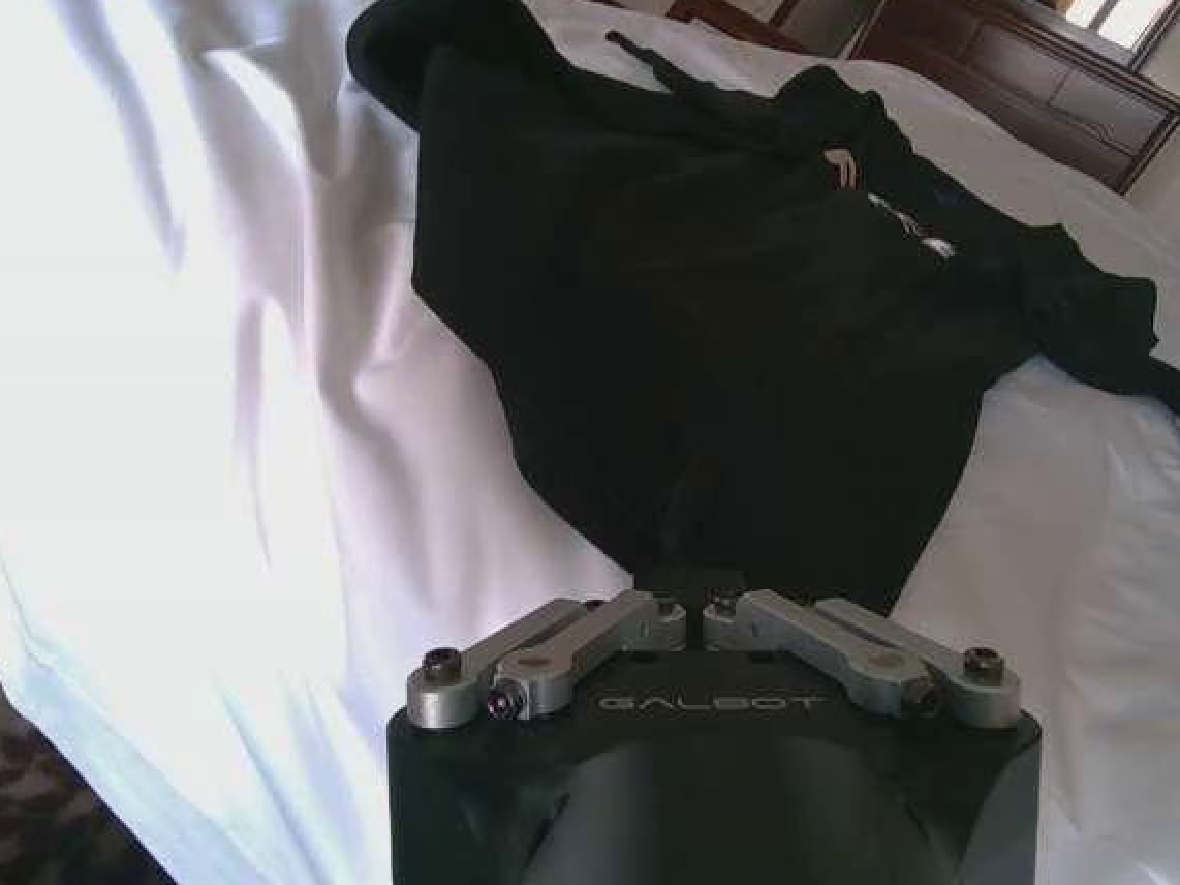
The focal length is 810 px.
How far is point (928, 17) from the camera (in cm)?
299.7
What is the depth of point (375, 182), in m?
0.335
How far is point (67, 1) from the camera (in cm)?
33.8
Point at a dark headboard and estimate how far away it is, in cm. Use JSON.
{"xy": [1073, 104], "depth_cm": 283.3}
